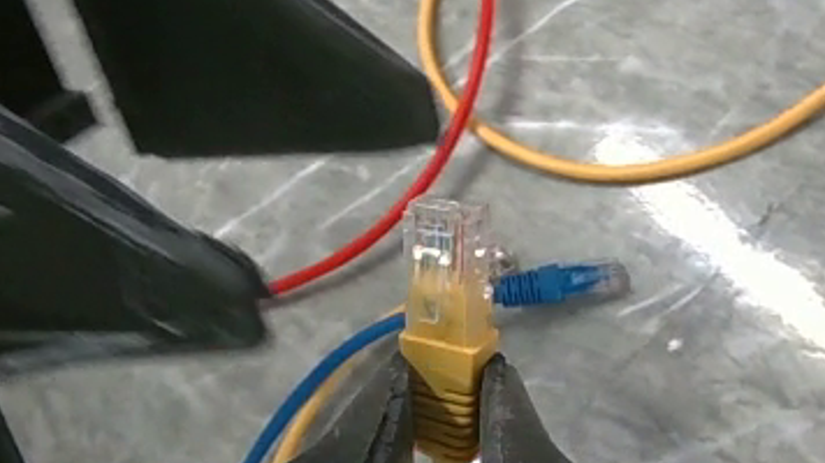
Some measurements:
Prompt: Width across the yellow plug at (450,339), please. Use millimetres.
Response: 14 millimetres

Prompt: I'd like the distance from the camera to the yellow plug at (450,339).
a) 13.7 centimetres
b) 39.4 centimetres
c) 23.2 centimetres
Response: a

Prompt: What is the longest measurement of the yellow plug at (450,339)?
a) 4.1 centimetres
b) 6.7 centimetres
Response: a

